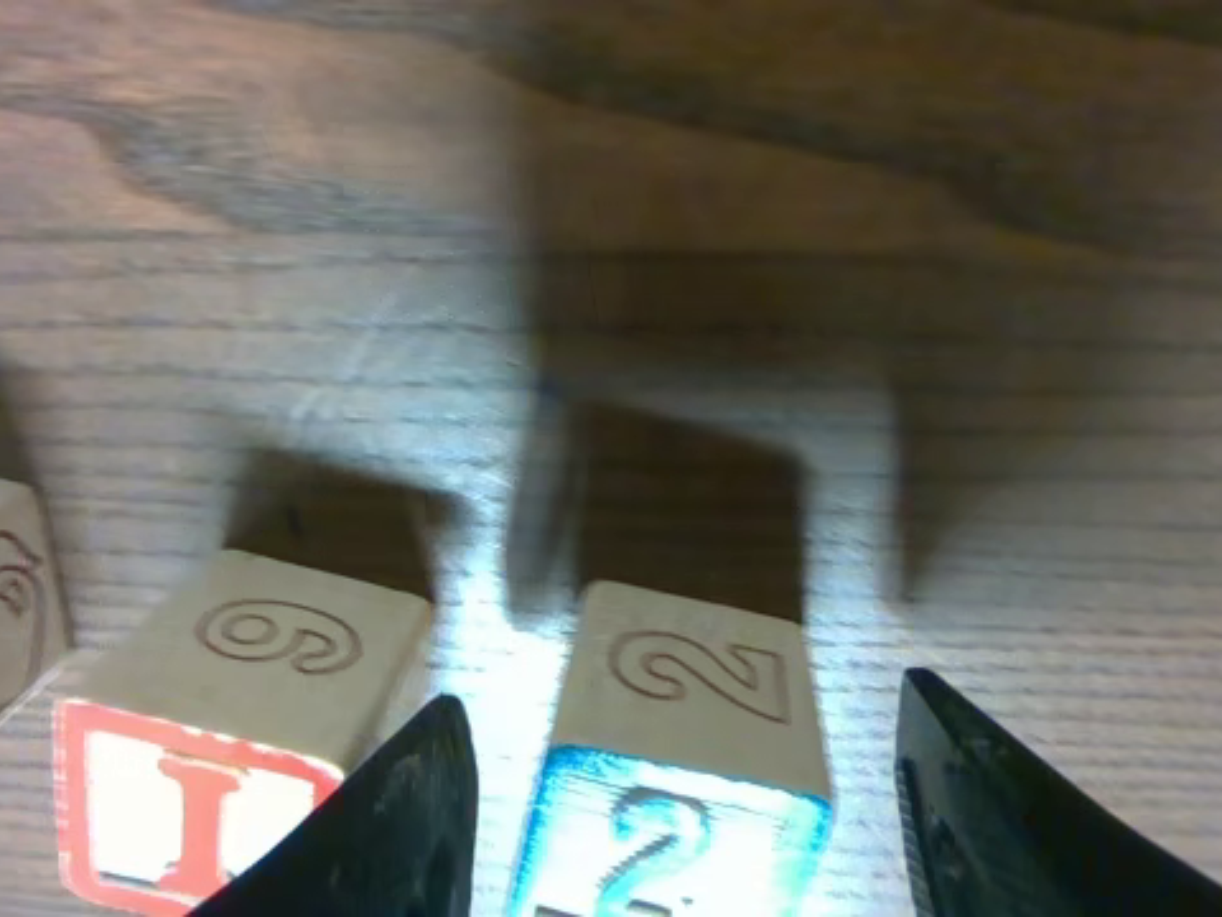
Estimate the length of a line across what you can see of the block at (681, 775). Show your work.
Real span ≈ 2.8 cm
Edges: (551, 745), (829, 809)
Span in the image = √((829 − 551)² + (809 − 745)²) = 285 px
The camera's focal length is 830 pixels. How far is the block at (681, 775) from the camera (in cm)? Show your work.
Distance from the camera = focal length × real span ÷ span in the image = 830 × 2.8 ÷ 285 = 8.2 cm
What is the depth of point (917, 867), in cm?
8.9
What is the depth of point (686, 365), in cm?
9.6
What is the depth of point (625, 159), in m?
0.088
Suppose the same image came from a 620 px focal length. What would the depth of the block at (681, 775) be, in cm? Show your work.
Distance from the camera = focal length × real span ÷ span in the image = 620 × 2.8 ÷ 285 = 6.1 cm
